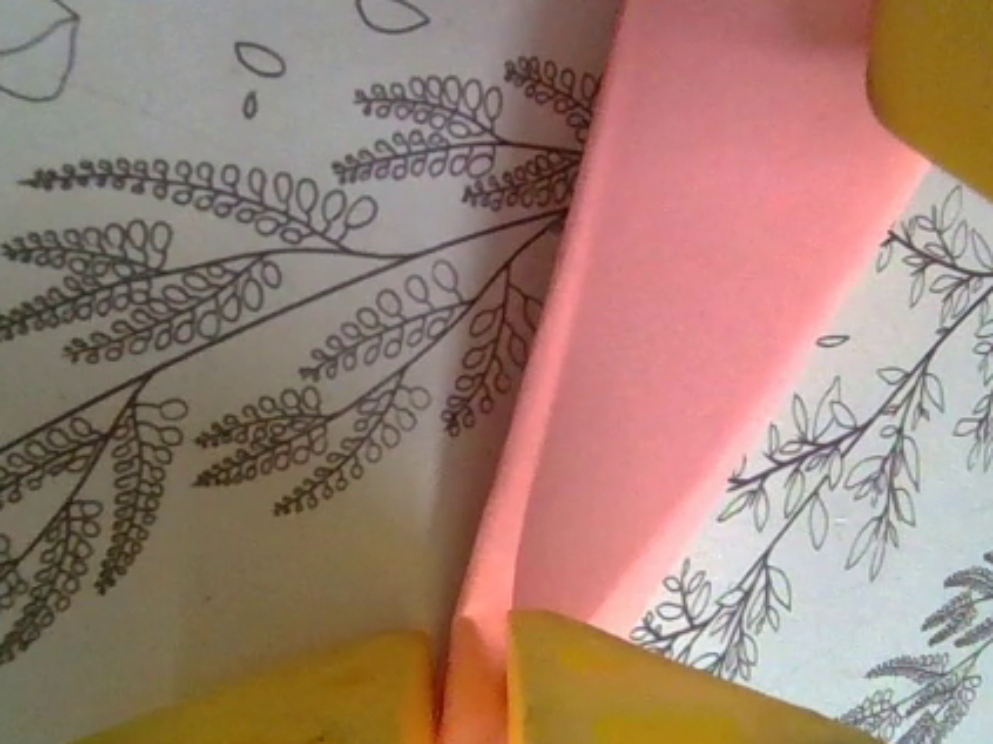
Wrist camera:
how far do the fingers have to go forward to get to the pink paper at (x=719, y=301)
I'd say 0.026 metres.
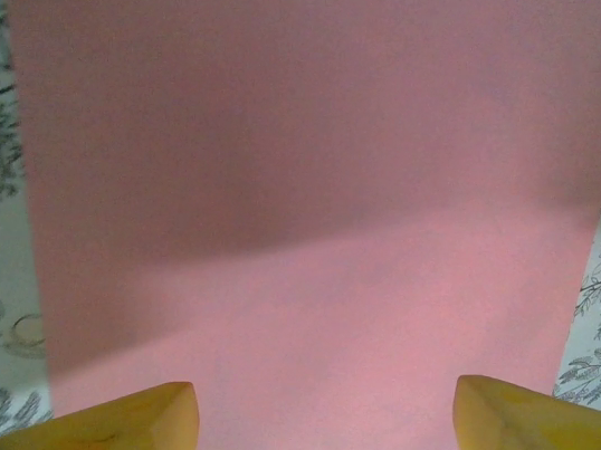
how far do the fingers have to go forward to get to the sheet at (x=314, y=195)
I'd say 0.041 metres.
